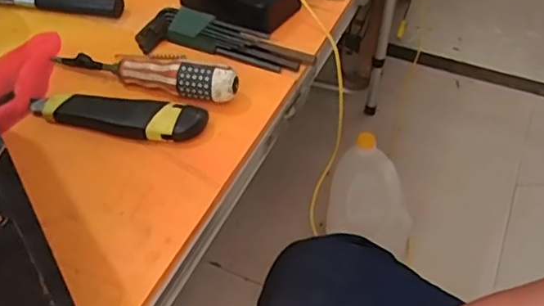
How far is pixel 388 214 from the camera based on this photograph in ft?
2.97

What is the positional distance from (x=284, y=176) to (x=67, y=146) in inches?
27.03

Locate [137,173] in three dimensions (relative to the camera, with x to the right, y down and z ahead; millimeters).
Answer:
(-109, 16, 458)

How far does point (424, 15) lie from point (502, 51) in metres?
0.22

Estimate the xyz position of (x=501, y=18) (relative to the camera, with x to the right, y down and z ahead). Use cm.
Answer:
(58.4, -34.2, 145.8)

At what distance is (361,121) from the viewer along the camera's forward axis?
129.3 cm

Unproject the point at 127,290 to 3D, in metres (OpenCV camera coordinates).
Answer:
(-0.099, 0.093, 0.386)

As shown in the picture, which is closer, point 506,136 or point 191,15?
point 191,15

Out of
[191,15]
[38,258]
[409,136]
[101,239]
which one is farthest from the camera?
[409,136]

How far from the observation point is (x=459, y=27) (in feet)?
4.73

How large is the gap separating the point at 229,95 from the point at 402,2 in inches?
52.15

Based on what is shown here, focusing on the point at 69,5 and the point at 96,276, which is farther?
the point at 69,5

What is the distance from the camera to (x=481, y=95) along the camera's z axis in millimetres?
1335

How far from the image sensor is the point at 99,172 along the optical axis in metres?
0.46

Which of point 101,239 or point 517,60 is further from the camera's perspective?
point 517,60

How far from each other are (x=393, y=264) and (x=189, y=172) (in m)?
0.20

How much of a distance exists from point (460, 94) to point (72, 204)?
1091mm

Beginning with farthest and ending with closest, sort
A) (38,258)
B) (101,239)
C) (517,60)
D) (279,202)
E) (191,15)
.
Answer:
1. (517,60)
2. (279,202)
3. (191,15)
4. (101,239)
5. (38,258)

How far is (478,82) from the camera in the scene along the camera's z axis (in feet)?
4.45

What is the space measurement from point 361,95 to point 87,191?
90.6cm

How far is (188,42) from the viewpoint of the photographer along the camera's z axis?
0.57 metres

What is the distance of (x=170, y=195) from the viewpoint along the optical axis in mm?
441

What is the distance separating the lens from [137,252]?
40.7 centimetres
